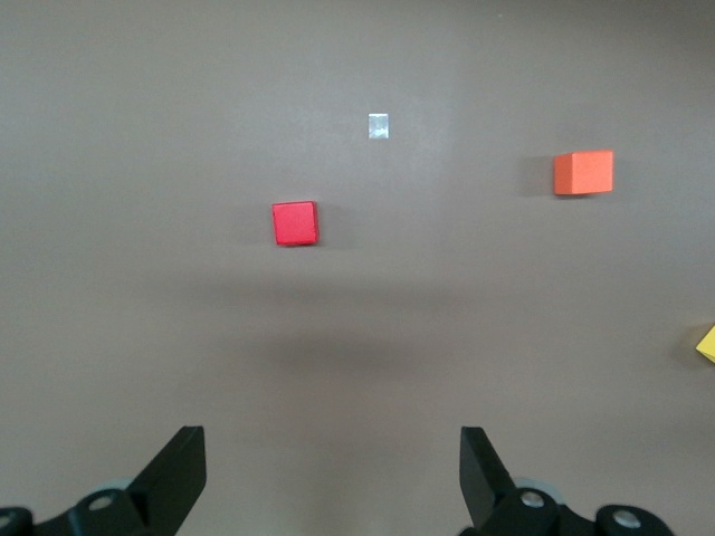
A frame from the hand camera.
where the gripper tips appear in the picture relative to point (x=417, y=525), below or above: above
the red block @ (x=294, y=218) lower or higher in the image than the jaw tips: higher
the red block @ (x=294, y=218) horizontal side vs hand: left
